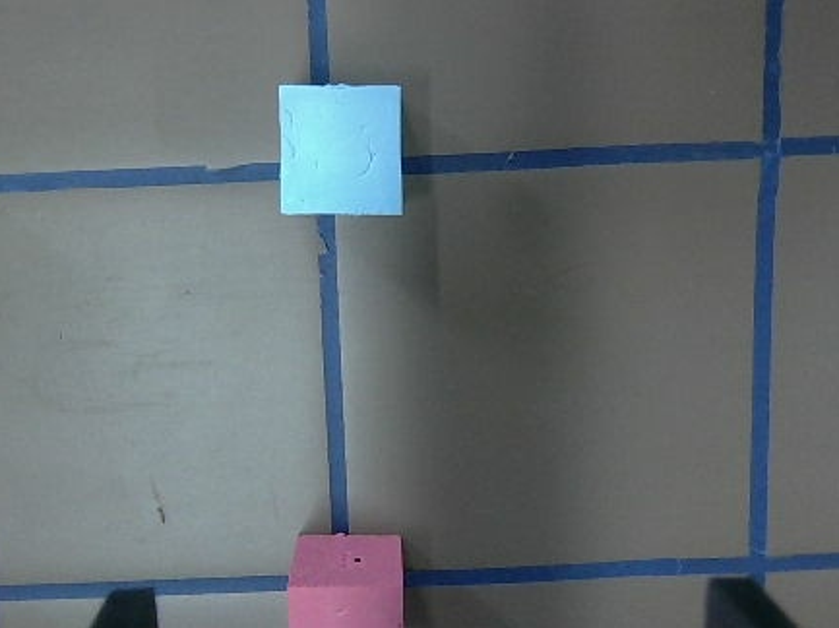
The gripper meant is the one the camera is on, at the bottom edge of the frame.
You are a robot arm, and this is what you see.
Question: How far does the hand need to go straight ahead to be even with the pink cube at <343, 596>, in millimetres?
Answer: About 302 mm, forward only.

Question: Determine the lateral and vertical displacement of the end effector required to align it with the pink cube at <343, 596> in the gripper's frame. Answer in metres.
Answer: You'd move 0.019 m left and 0.143 m down.

